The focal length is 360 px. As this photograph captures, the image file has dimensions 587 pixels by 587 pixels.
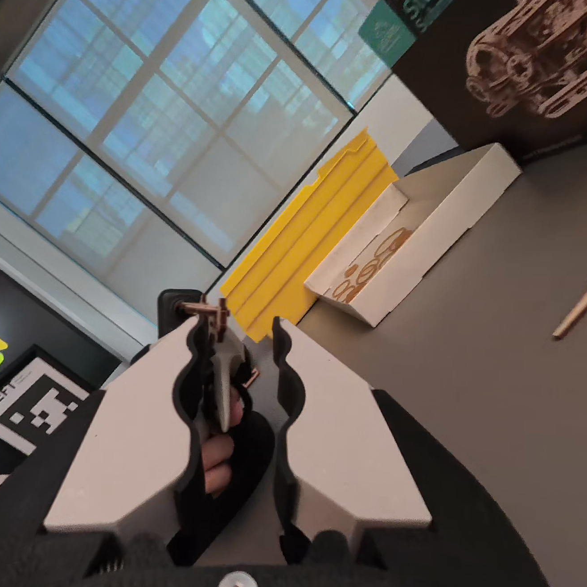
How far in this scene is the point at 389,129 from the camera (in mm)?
3067

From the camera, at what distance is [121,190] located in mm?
2730

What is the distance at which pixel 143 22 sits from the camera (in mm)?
2728

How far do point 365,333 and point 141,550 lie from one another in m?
0.300

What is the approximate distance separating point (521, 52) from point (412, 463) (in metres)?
0.291

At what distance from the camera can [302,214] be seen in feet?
1.598

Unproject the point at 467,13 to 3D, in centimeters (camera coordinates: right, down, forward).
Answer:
(10.5, -17.0, 27.2)

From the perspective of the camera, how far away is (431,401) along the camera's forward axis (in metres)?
0.213

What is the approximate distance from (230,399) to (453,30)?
0.288 metres

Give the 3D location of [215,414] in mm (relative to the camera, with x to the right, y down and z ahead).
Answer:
(-56, 87, 239)

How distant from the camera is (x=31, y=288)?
2454 mm

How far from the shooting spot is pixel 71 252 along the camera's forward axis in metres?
2.666

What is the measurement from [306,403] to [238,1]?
349.4cm

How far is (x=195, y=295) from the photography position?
1.055 ft

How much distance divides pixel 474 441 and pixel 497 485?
2.5cm

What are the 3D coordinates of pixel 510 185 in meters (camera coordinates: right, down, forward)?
(0.171, -0.082, 0.334)

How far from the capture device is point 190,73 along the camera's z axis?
9.242 ft
